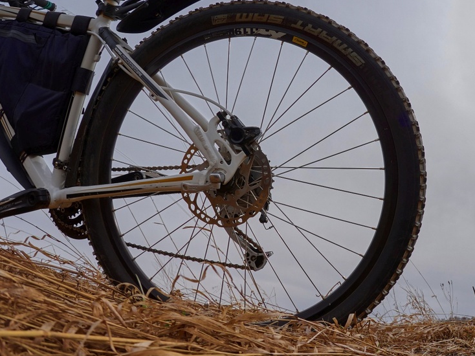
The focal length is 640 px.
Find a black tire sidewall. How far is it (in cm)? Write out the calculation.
Pixel: (347, 67)
Endpoints: (102, 89), (419, 185)
Size in the image = √((419 − 102)² + (185 − 89)²) = 331 px
Physical size ≈ 71.4 cm
Distance = focal length × physical size / size in the image = 640 × 71.4 / 331 = 138.1 cm
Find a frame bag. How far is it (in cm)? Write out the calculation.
Pixel: (30, 79)
Endpoints: (19, 15), (48, 153)
Size in the image = √((48 − 19)² + (153 − 15)²) = 141 px
Physical size ≈ 36.7 cm
Distance = focal length × physical size / size in the image = 640 × 36.7 / 141 = 166.6 cm
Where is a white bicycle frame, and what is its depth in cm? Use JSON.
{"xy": [158, 95], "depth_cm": 149.3}
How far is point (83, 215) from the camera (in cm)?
160.9
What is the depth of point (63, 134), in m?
1.642
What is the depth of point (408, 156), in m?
1.323
